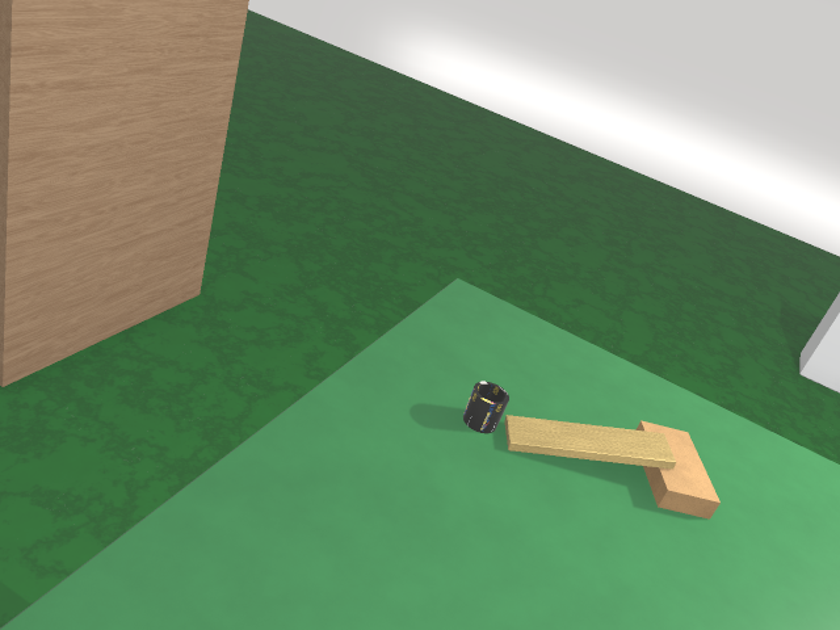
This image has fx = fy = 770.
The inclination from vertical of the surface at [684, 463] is 90 deg.
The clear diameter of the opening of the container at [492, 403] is 3.3 cm.
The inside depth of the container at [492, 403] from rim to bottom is 3.6 cm.
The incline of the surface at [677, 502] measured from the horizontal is 90 deg.
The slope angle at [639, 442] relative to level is 9 deg.
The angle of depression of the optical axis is 29 deg.
